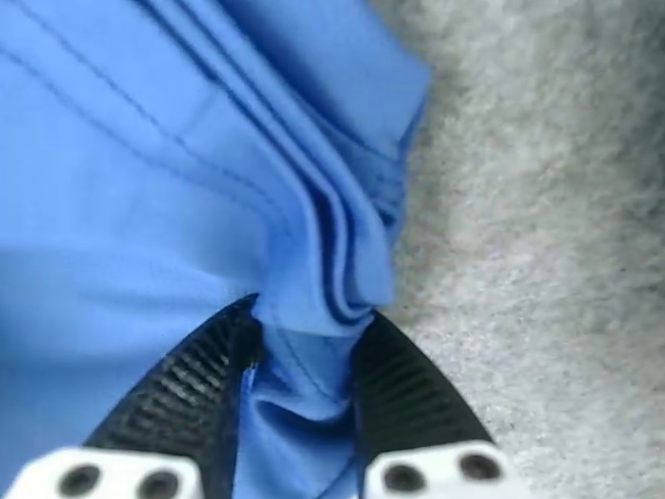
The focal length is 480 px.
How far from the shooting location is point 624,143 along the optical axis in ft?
0.297

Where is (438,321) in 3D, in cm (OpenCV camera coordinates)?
(2.6, 1.8, 11.8)

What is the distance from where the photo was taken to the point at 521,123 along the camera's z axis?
0.291ft

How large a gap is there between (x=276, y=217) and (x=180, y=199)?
25 mm

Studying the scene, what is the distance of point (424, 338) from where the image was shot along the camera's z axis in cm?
12.1

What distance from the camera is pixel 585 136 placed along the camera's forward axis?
0.294ft

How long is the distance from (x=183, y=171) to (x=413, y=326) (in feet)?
0.217

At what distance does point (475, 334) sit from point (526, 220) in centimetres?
3.3

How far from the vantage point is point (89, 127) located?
10.9cm

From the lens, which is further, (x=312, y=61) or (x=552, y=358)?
(x=552, y=358)

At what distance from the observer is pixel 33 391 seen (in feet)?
0.482

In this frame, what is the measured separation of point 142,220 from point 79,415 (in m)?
0.070

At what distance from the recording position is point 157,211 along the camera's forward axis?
0.119 meters

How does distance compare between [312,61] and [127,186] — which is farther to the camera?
[127,186]

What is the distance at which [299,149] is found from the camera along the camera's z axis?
0.320 feet

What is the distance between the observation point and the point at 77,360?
0.144 metres

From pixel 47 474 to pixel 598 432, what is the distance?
0.464 feet

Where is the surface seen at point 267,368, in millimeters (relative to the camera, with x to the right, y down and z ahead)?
(-16, 29, 119)

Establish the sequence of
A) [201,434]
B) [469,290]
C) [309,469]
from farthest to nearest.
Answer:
[309,469] > [469,290] > [201,434]

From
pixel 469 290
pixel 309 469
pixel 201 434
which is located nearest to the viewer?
pixel 201 434

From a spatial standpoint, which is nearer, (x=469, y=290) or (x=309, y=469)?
(x=469, y=290)

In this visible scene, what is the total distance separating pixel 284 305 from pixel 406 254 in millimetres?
30

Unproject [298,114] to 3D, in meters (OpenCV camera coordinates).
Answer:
(-0.007, -0.026, 0.094)
